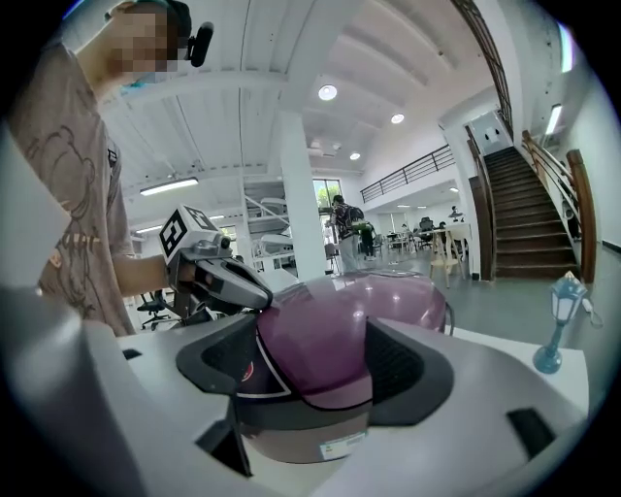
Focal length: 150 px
Operator: Checking: how far is the spot at (x=326, y=152) from my camera right now? A rough figure will do. Don't use digits.
Robot: six hundred twelve centimetres
Operator: Estimate how far from the lens the spot at (x=202, y=177) is. A rough figure will do. Don't use digits.
Robot: two hundred forty-one centimetres
Operator: Pick the farther one: the spot at (x=426, y=243) or the spot at (x=274, y=217).
Robot: the spot at (x=426, y=243)
Operator: Where along the depth axis is the spot at (x=359, y=154), counting from the camera? A rough figure will do. Don't use digits.
Robot: six hundred sixty-nine centimetres
Operator: How far away does the spot at (x=268, y=226) sit from the point where this was shot? A rough figure will do. Don't use digits.
Robot: one hundred ninety-seven centimetres
Operator: The spot at (x=365, y=141) is how far from the spot at (x=326, y=152)? A rough figure will do. Don't use digits.
Robot: two hundred forty centimetres
Operator: In this photo, does the spot at (x=365, y=141) lie less than 300 centimetres from the point the shot was taken from?
Robot: no
Operator: How far apart, point to point, are the spot at (x=359, y=154) and the spot at (x=274, y=217)? A rough figure will do. Don't use digits.
Robot: seven hundred forty-three centimetres
